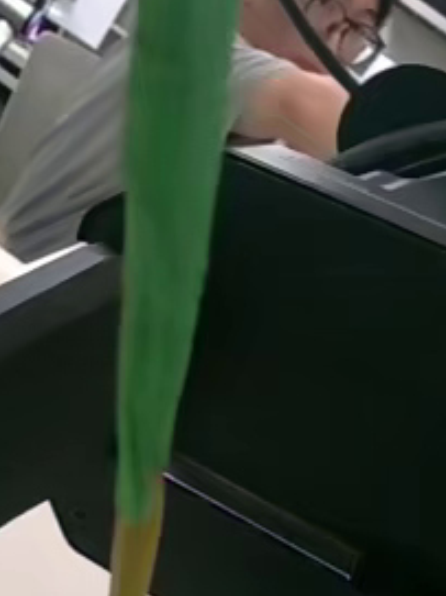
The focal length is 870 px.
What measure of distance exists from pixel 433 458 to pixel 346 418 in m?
0.012

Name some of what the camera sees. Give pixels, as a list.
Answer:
- green stem (170,135)

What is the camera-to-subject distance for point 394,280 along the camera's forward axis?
0.111 metres

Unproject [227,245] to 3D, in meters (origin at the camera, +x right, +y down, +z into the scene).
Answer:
(0.000, -0.007, 0.117)

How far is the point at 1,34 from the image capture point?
7.325 feet

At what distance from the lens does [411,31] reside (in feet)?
20.004

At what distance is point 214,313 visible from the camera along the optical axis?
0.391 feet

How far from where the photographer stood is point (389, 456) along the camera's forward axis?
112mm

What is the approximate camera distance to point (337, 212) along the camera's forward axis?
0.370 feet

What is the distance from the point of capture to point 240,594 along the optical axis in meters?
0.126

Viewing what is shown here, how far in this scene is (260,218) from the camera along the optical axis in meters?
0.115

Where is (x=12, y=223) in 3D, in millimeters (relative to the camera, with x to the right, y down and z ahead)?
(-343, -121, 1392)
